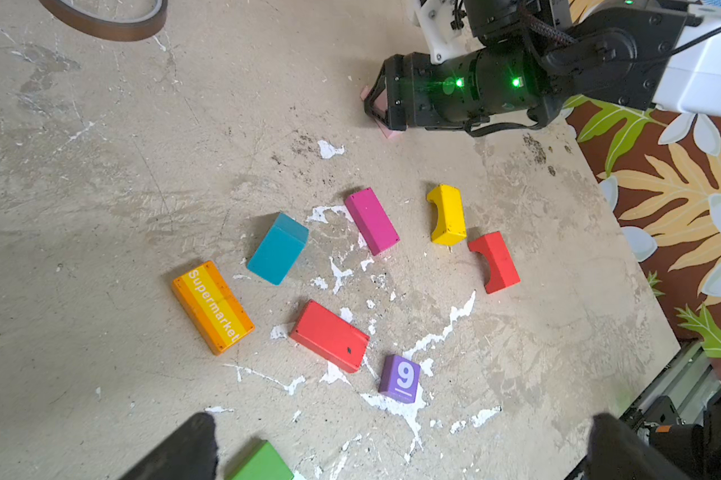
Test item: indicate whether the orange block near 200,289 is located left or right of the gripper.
Looks like left.
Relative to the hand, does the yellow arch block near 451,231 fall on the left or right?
Hmm, right.
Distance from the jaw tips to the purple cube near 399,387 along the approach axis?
It's 16.6 cm.
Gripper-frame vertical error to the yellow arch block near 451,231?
It's 10.0 cm down.
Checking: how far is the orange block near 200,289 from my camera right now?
26.4 cm, roughly.
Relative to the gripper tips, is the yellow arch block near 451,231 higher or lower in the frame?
The yellow arch block near 451,231 is higher in the frame.
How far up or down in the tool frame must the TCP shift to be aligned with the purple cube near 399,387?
Go 17.1 cm down.
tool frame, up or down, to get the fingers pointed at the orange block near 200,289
Move the gripper down.
